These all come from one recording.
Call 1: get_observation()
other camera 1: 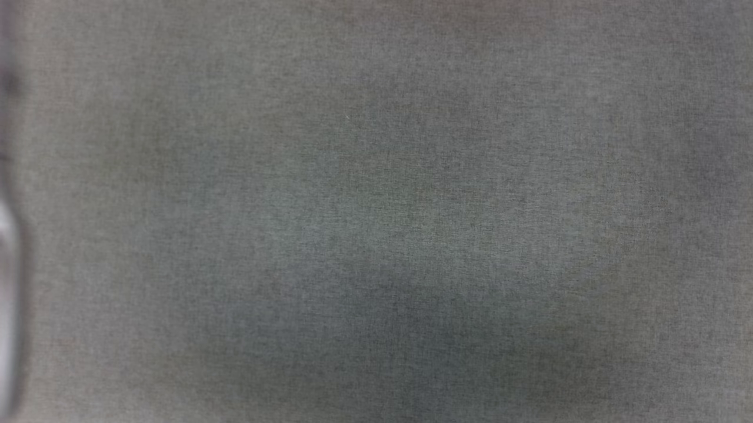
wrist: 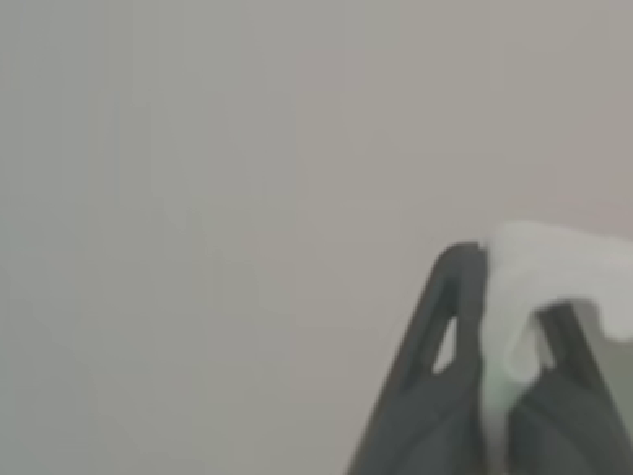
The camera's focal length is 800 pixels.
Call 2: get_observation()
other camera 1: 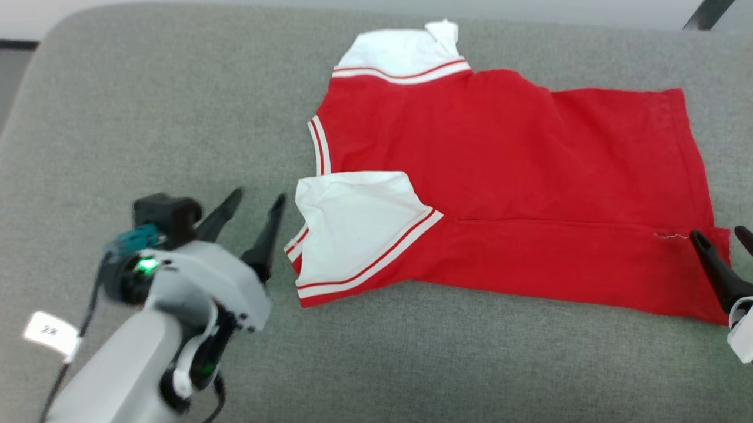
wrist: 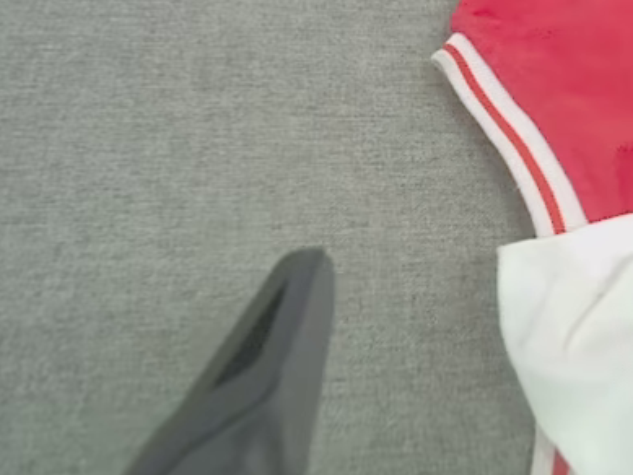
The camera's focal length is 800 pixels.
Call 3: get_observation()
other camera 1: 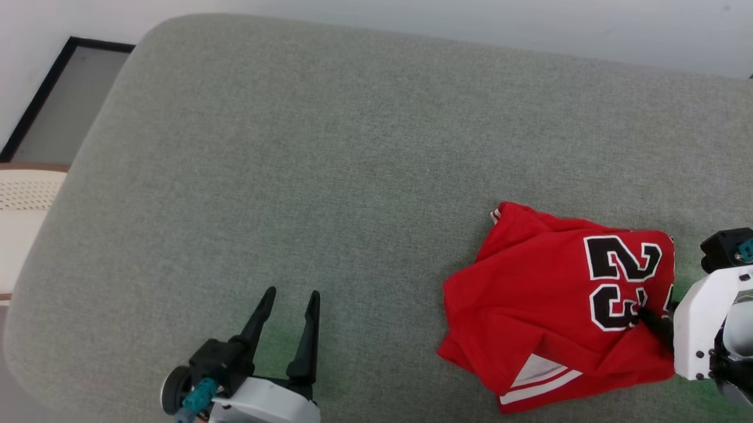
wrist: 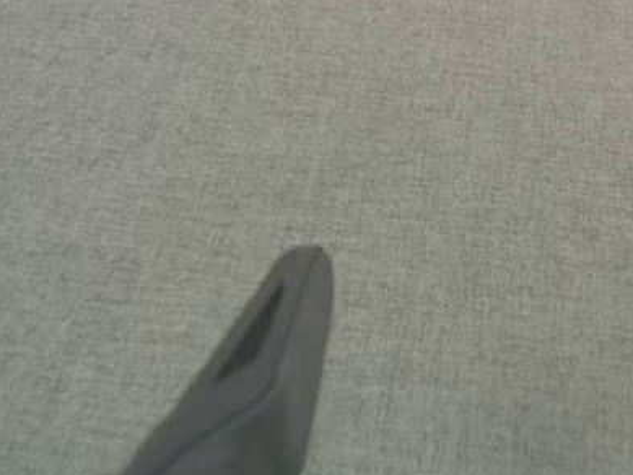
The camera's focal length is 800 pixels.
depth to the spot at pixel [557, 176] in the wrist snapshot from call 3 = 198 millimeters
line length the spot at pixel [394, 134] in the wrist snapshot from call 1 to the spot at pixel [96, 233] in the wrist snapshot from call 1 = 131 millimeters
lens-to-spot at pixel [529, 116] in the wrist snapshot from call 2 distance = 214 millimeters
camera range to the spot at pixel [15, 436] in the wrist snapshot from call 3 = 166 millimeters
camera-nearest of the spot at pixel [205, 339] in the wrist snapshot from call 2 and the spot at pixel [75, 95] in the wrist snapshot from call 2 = The spot at pixel [205, 339] in the wrist snapshot from call 2
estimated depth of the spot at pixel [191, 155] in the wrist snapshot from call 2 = 221 millimeters
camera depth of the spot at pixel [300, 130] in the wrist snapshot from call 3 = 212 millimeters
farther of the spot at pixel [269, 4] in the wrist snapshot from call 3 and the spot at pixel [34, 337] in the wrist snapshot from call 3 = The spot at pixel [269, 4] in the wrist snapshot from call 3
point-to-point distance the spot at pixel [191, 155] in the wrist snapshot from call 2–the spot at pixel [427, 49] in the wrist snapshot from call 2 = 77 millimeters
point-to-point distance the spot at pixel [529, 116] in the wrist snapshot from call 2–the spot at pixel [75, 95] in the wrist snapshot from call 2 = 124 millimeters
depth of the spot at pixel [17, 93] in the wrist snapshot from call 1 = 366 millimeters
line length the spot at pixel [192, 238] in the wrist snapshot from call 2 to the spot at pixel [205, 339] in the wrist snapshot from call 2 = 27 millimeters
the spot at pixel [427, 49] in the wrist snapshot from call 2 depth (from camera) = 242 millimeters
